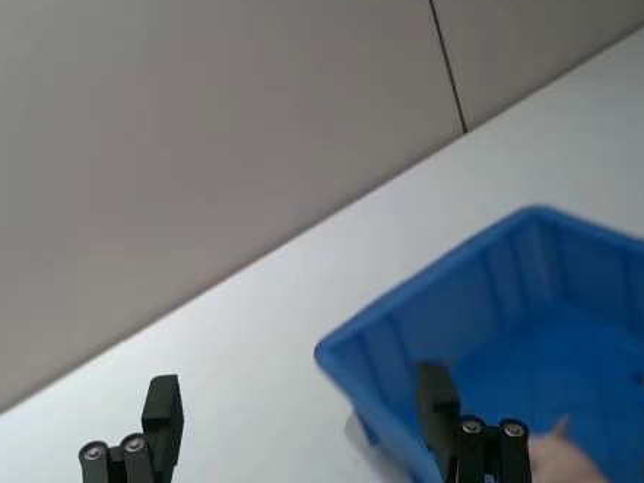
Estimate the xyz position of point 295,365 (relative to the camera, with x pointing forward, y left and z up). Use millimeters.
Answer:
(434, 20, -91)

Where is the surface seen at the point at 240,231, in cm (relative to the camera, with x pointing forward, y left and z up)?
(56.8, 8.2, 1.0)

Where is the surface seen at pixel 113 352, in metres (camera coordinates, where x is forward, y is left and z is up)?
(0.519, 0.191, -0.101)

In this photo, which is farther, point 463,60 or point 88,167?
point 463,60

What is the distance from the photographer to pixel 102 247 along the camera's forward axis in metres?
0.501

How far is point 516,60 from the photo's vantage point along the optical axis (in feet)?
2.217

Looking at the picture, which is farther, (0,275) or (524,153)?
(524,153)

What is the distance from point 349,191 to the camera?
2.035 ft

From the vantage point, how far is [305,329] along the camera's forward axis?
0.465 meters

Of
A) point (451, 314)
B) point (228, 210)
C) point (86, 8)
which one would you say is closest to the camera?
point (451, 314)

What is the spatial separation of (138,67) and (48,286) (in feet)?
0.676

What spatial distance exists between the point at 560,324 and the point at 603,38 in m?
0.497

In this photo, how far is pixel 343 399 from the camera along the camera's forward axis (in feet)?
1.294

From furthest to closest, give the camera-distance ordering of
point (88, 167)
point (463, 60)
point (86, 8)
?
point (463, 60), point (88, 167), point (86, 8)

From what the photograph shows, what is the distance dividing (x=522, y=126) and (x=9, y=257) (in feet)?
1.734

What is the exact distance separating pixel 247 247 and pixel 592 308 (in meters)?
0.316

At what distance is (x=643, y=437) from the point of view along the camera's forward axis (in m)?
0.309

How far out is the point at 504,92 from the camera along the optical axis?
683mm

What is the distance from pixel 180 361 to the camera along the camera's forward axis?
47.9 cm

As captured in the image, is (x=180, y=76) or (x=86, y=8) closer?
(x=86, y=8)

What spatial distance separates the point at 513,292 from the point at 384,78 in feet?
0.973

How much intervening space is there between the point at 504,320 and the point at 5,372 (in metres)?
0.414

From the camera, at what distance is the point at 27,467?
1.392ft
